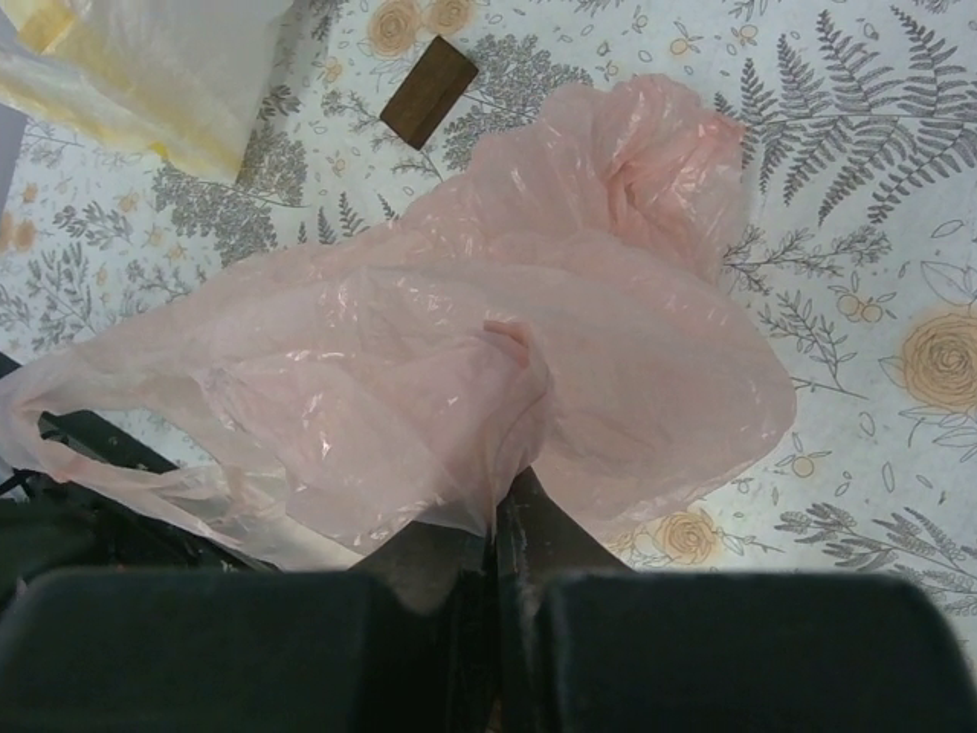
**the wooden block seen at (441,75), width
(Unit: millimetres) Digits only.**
32

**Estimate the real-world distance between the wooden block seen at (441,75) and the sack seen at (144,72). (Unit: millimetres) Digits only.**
158

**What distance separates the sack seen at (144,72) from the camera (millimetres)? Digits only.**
338

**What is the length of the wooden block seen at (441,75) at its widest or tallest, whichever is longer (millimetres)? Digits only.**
59

